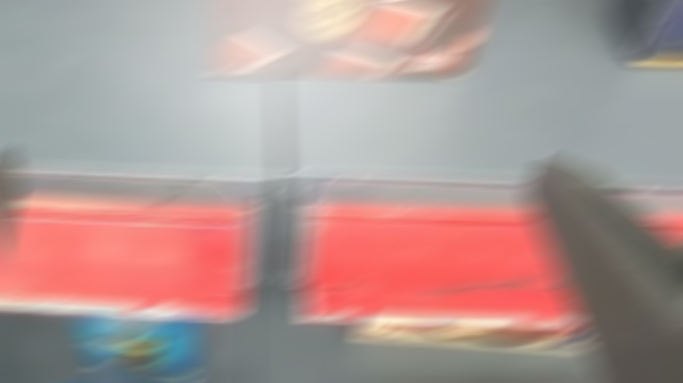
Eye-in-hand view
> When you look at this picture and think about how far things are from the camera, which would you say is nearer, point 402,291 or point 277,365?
Point 402,291
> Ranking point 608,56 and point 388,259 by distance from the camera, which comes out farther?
Point 608,56
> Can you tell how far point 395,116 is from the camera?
~9.6 inches
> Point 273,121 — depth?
~9.3 inches
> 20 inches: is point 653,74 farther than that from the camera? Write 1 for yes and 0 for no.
0
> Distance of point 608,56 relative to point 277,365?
~17.6 inches
